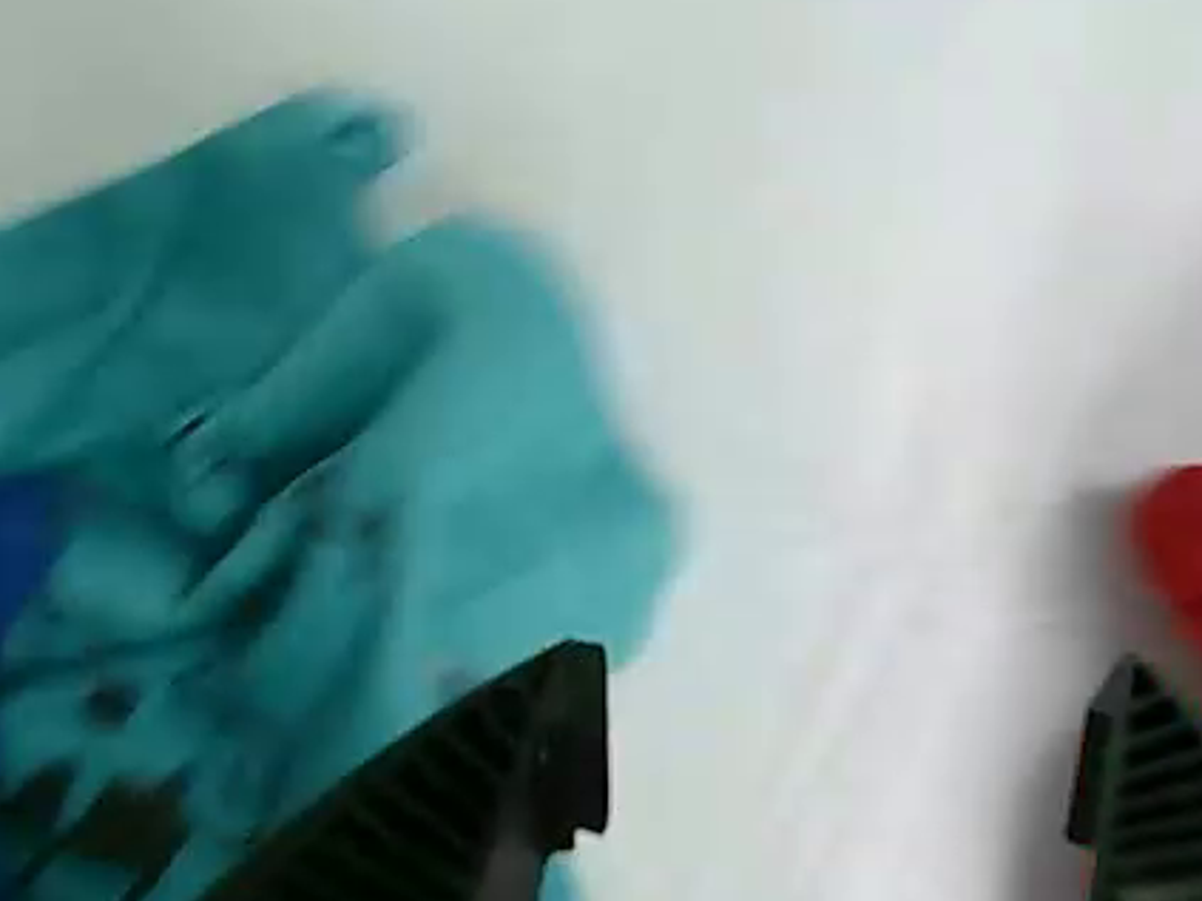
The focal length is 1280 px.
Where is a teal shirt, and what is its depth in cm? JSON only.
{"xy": [305, 507], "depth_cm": 22.5}
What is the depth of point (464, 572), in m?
0.224
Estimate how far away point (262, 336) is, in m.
0.245
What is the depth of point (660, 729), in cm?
25.7
